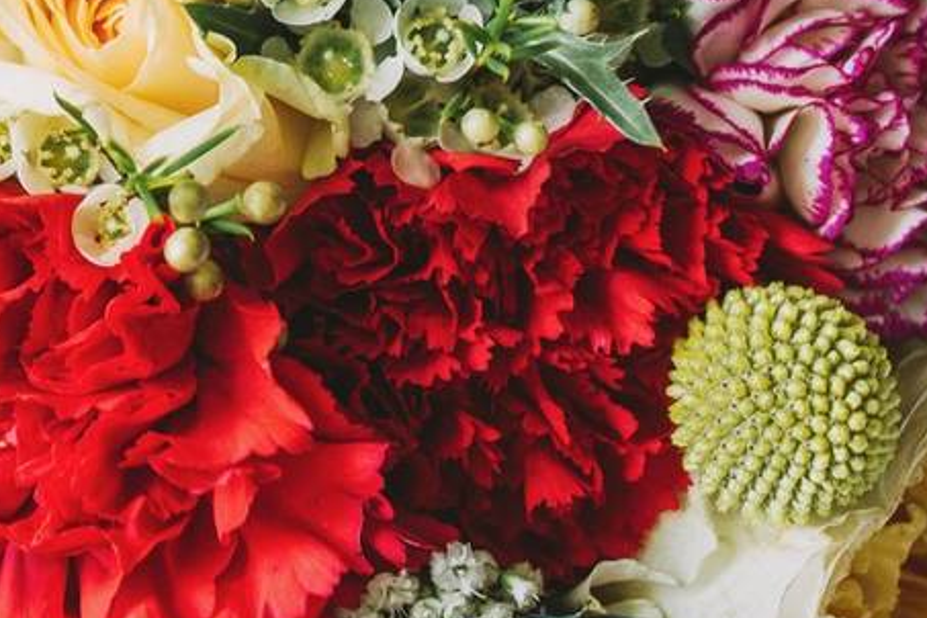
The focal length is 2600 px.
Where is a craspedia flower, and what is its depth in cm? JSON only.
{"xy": [782, 404], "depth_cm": 25.2}
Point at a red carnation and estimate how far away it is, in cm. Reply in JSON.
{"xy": [27, 422], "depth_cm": 24.9}
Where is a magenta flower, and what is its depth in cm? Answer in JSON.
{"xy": [866, 82], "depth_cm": 26.3}
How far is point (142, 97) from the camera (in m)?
0.255
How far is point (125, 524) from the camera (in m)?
0.246
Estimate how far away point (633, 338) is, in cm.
25.5
